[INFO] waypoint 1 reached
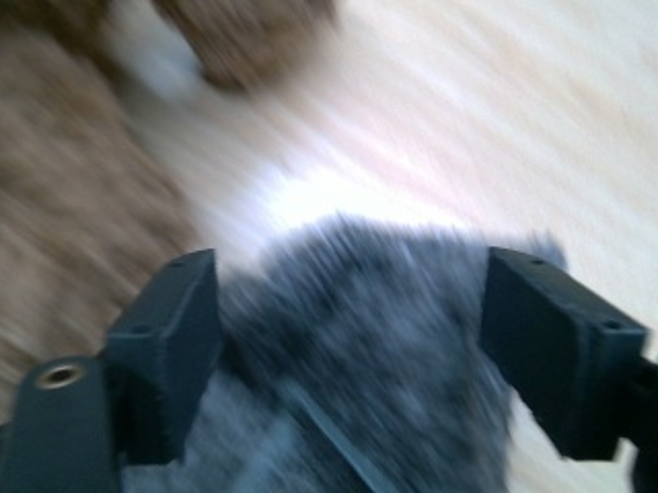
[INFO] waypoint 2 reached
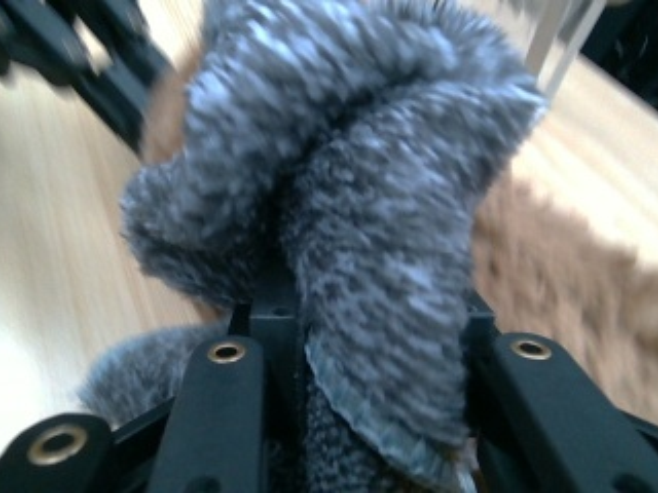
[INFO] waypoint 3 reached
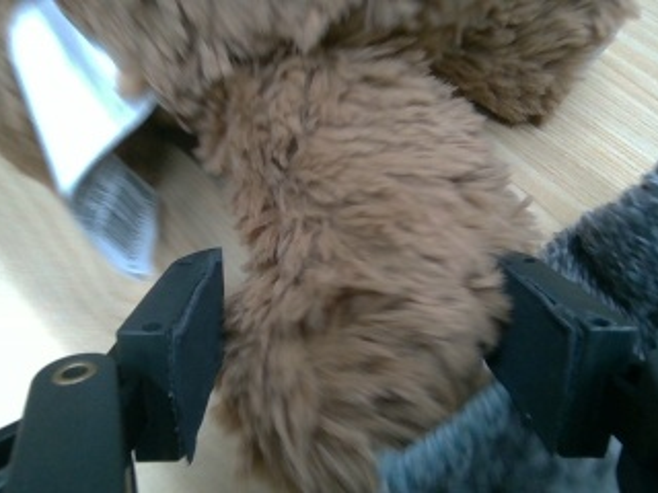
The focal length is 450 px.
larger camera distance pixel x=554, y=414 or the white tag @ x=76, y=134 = the white tag @ x=76, y=134
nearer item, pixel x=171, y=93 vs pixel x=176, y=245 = pixel x=171, y=93
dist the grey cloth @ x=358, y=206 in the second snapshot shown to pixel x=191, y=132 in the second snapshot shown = 32 mm
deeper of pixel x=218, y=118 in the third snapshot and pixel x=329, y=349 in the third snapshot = pixel x=218, y=118 in the third snapshot
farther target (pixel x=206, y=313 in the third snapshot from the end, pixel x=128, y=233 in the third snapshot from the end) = pixel x=128, y=233 in the third snapshot from the end
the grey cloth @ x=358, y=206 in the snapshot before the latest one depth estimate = 76 mm
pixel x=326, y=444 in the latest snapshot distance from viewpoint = 82 mm
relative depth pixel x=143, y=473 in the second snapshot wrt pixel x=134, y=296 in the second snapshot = -157 mm
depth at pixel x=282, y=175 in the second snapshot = 83 mm
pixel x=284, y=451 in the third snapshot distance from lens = 94 mm
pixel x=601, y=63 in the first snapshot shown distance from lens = 241 mm
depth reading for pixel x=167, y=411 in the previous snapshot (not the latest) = 68 mm
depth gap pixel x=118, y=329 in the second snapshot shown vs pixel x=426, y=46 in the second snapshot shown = 129 mm
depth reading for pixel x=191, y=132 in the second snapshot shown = 77 mm
